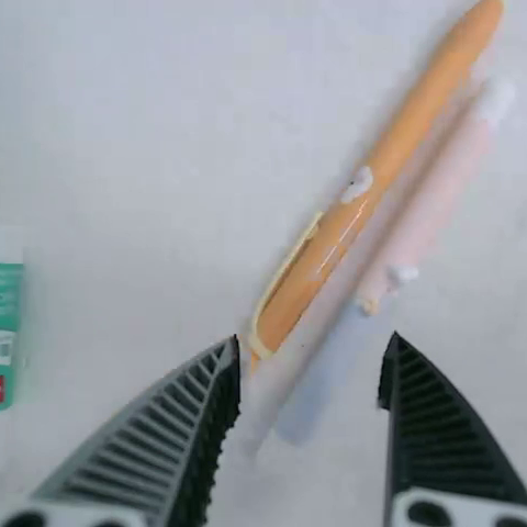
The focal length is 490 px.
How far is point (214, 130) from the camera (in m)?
0.172
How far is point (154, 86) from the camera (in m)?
0.174
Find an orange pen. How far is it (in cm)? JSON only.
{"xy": [328, 238], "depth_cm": 16.0}
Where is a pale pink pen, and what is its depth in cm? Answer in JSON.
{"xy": [392, 268], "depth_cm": 16.4}
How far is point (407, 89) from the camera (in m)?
0.165
